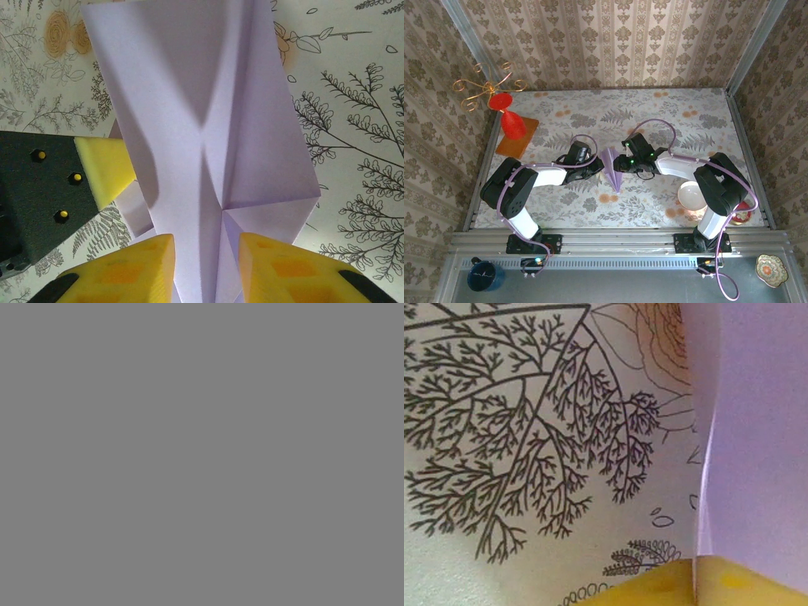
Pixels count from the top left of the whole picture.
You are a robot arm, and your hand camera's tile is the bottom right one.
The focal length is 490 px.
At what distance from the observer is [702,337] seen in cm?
9.7

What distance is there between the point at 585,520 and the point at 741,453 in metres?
0.035

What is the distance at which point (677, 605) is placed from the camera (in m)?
0.074

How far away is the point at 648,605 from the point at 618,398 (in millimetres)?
41

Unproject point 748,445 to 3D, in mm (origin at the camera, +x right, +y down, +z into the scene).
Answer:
(30, -2, 101)

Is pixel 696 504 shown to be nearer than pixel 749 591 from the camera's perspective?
No

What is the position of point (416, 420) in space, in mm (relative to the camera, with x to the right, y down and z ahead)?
(-28, -5, 79)

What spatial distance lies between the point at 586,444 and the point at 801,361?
4.7cm

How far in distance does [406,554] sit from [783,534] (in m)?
0.074

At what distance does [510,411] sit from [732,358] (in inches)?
1.75

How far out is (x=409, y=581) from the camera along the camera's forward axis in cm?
8.4

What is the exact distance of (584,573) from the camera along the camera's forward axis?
101mm

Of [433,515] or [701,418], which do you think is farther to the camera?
[701,418]

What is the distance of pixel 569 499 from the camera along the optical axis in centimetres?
9.6

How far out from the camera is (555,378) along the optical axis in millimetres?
89

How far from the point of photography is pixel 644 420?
10.2cm

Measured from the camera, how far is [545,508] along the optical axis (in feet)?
0.308

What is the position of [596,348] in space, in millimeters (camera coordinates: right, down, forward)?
(-2, -20, 93)

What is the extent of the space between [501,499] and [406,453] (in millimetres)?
18

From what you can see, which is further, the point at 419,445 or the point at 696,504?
the point at 696,504

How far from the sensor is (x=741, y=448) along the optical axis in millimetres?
101
